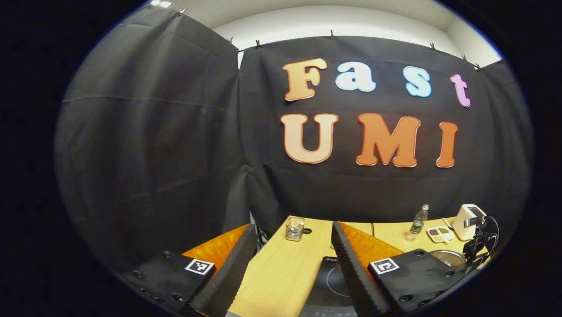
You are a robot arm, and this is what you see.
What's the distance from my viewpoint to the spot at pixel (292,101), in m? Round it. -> The depth is 0.86 meters.
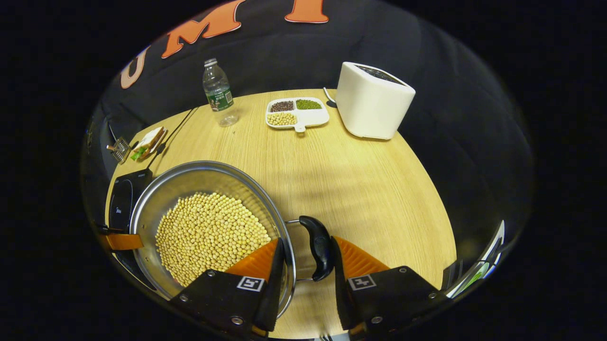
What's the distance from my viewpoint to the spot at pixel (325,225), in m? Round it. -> The depth is 0.20 meters.
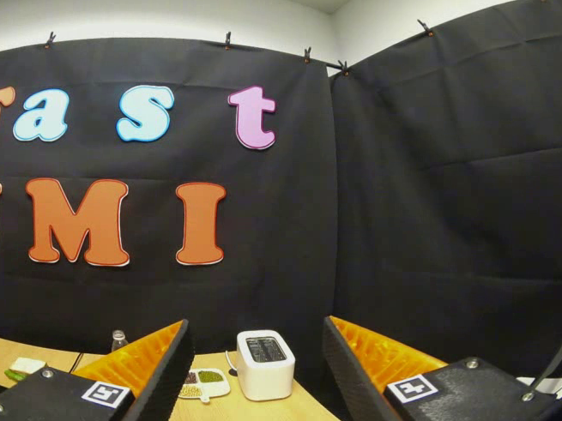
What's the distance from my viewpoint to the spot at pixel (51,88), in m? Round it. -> The depth is 0.59 meters.
